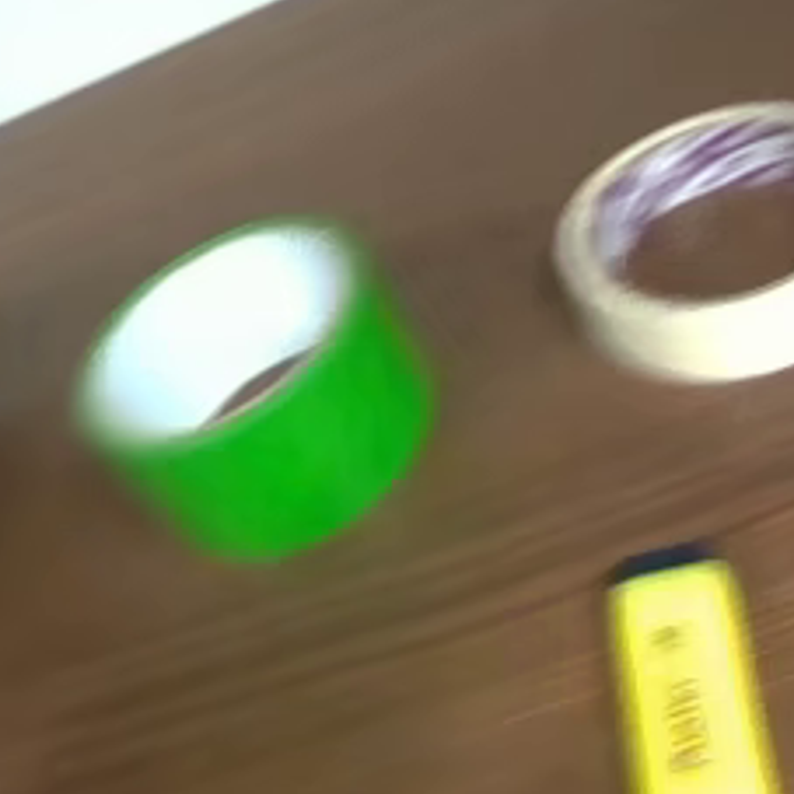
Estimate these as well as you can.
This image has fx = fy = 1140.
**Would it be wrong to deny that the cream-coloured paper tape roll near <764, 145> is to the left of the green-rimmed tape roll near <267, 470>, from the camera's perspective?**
no

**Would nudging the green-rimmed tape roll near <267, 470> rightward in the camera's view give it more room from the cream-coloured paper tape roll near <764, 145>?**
no

